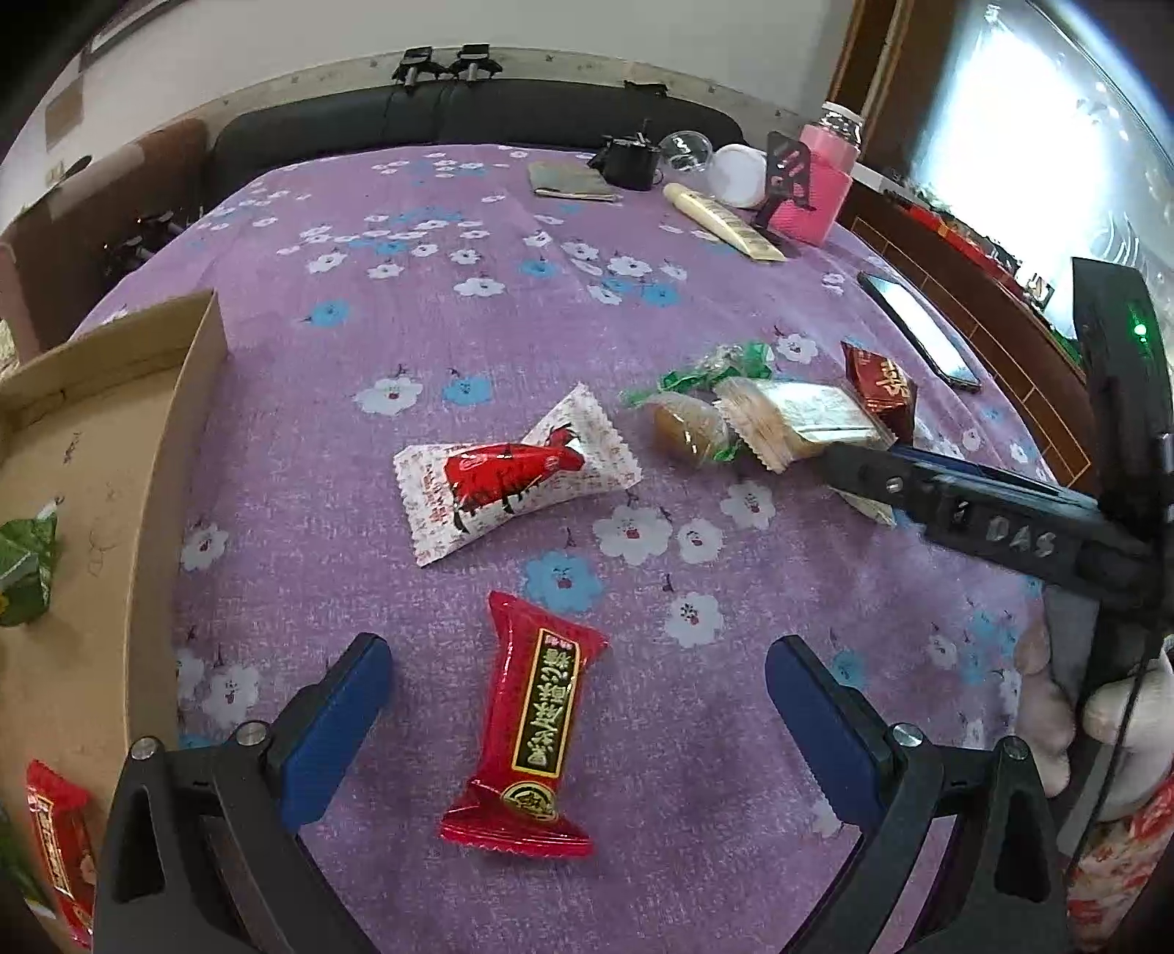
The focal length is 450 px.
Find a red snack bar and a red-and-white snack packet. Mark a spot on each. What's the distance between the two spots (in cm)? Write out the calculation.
Red snack bar: pixel (503, 809), depth ~ 8.3 cm
Red-and-white snack packet: pixel (458, 492), depth ~ 13.1 cm
Offset in the image plane ~ 7.5 cm
Depth offset = 13.1 - 8.3 = 4.8 cm
Distance = sqrt(offset in the image plane**2 + depth offset**2) = sqrt(7.5**2 + 4.8**2) = 8.9 cm
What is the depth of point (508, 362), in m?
0.19
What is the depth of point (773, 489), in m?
0.17
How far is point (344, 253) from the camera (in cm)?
23.6
